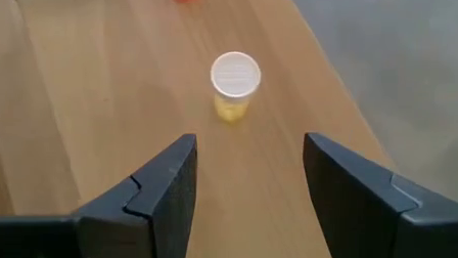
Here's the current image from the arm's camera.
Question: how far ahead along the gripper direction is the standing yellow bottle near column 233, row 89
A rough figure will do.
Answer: 7 cm

